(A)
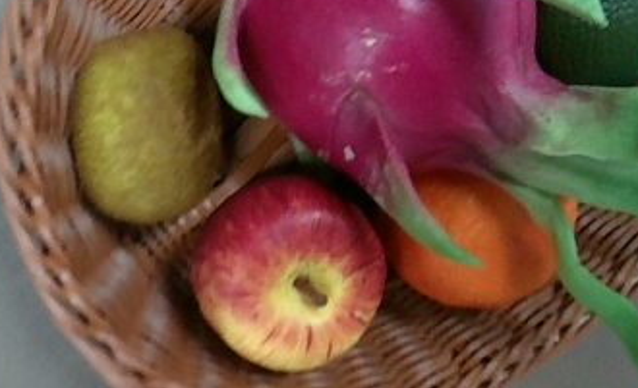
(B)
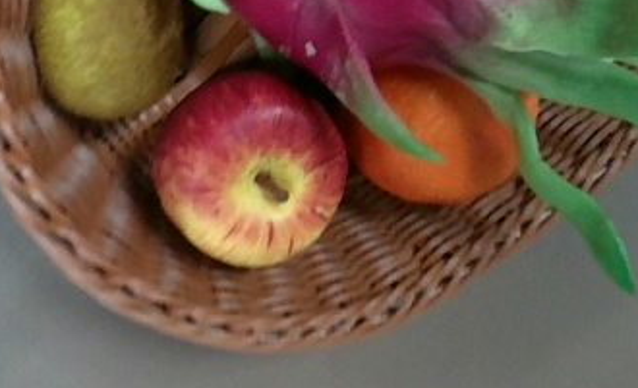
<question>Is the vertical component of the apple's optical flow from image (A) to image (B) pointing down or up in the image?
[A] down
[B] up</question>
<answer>B</answer>
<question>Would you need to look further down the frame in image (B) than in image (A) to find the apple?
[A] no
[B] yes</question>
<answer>A</answer>
